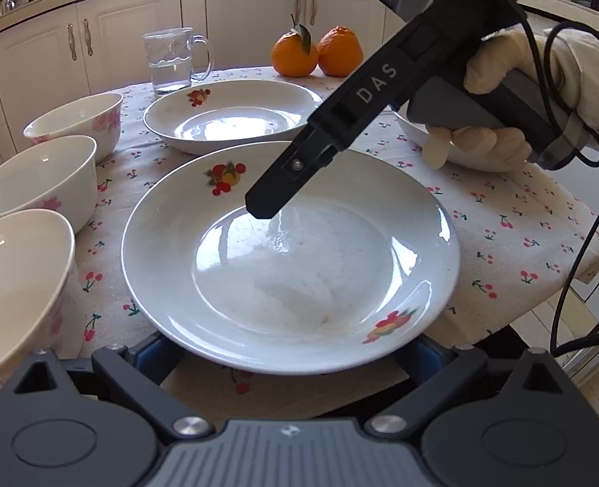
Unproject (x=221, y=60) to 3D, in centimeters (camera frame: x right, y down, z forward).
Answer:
(-28.7, -68.0, 109.9)

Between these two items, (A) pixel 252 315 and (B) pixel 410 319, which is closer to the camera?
(B) pixel 410 319

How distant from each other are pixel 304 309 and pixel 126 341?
9.3 cm

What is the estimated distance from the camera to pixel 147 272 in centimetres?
14.9

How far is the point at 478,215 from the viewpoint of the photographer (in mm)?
244

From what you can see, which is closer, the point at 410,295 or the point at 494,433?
the point at 494,433

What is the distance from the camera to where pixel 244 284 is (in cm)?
17.6

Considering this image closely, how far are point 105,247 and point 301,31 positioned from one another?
0.447 metres

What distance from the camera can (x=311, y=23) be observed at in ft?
3.664

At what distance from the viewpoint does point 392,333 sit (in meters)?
0.125

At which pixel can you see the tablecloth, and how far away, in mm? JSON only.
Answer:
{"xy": [496, 224], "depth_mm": 236}

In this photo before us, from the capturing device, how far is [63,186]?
0.166 metres

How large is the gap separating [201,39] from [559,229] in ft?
1.642

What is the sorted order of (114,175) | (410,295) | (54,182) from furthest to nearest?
(114,175) > (54,182) > (410,295)

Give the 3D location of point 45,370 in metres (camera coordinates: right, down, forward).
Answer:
(-0.072, 0.036, 0.071)

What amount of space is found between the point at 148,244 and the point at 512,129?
0.215 m

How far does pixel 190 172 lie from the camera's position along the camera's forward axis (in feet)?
0.709

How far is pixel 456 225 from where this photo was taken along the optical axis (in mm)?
231
